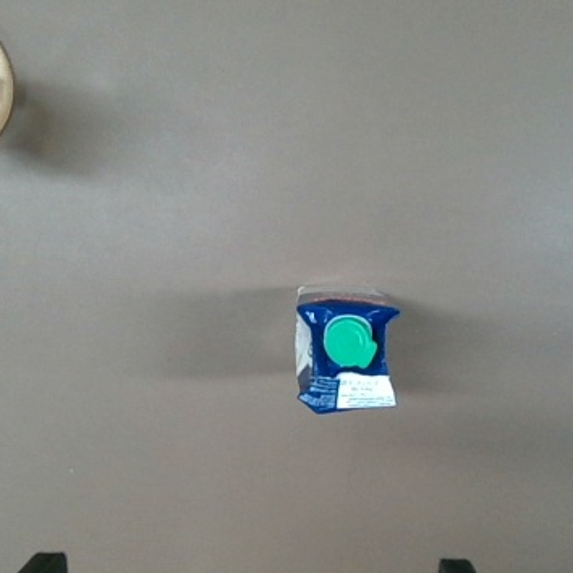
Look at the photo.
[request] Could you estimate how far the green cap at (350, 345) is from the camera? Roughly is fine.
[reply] 16 inches
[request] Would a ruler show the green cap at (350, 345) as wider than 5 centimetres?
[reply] No
